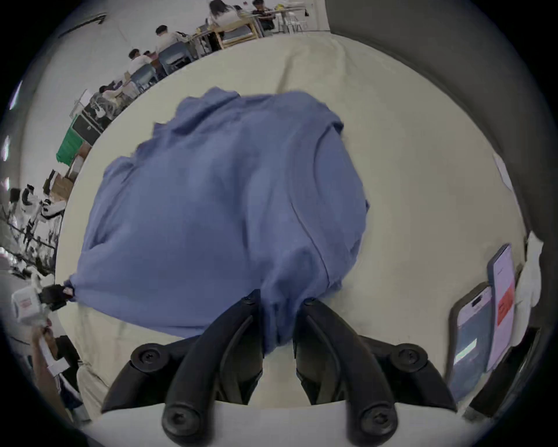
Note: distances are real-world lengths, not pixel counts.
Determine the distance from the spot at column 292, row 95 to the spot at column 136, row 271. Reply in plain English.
The real-world distance between the spot at column 292, row 95 and the spot at column 136, row 271 is approximately 36 cm.
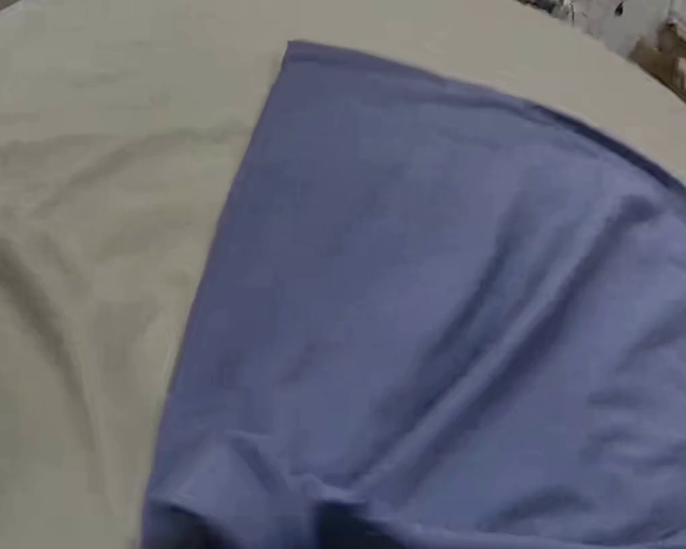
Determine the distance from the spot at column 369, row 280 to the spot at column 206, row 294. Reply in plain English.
The real-world distance between the spot at column 369, row 280 and the spot at column 206, row 294 is approximately 8 cm.
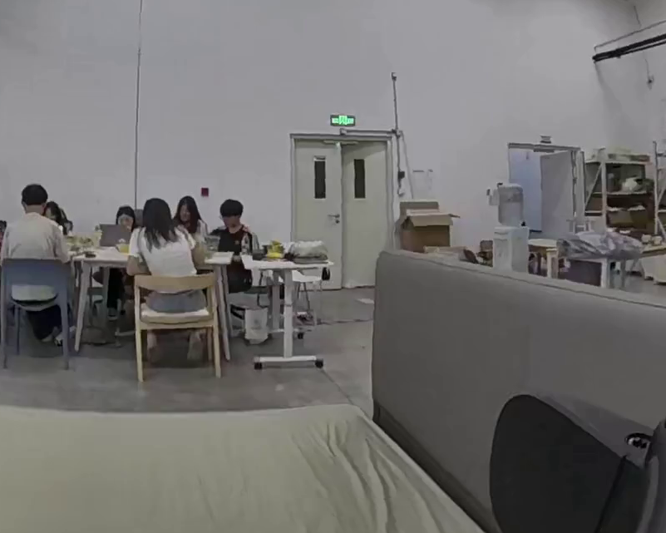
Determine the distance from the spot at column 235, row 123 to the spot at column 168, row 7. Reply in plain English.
The real-world distance between the spot at column 235, row 123 and the spot at column 168, row 7 is approximately 187 cm.
